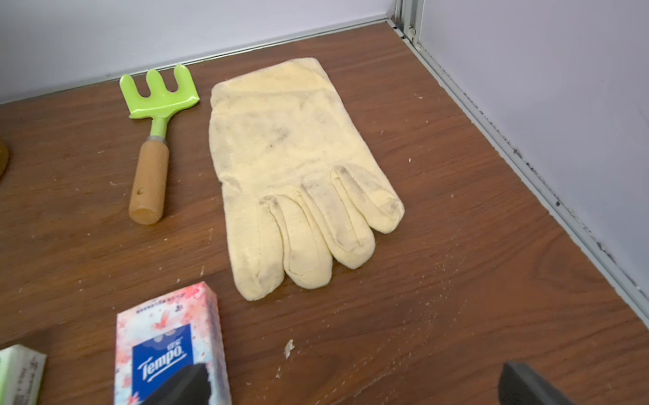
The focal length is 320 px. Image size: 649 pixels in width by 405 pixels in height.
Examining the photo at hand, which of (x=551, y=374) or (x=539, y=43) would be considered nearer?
(x=551, y=374)

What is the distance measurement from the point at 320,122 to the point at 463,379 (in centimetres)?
24.8

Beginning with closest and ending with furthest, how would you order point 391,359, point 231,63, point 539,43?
1. point 391,359
2. point 539,43
3. point 231,63

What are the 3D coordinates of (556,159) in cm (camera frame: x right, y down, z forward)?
(22.4, -3.9, 29.4)

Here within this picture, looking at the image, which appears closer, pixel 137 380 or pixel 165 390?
pixel 165 390

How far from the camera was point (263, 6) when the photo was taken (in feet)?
1.402

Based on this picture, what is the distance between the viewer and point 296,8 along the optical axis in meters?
0.437

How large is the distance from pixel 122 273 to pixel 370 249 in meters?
0.196

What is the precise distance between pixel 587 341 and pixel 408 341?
0.116 m

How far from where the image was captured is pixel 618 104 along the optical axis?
0.231 metres

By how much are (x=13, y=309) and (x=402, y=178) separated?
1.062ft

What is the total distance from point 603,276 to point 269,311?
243mm

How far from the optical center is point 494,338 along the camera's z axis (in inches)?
8.01

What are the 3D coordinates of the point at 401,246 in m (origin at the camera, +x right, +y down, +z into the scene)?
(0.063, 0.033, 0.250)

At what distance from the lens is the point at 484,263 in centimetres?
23.6

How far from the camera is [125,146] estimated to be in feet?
1.155

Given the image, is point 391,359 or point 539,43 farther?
point 539,43

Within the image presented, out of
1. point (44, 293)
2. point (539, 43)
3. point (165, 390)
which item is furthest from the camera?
point (539, 43)

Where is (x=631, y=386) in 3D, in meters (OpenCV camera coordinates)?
(0.185, 0.103, 0.181)

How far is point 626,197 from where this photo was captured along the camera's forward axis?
0.241m

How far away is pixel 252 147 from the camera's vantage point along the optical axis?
312 mm

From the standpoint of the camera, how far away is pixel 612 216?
0.257m

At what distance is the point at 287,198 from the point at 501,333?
7.20 inches
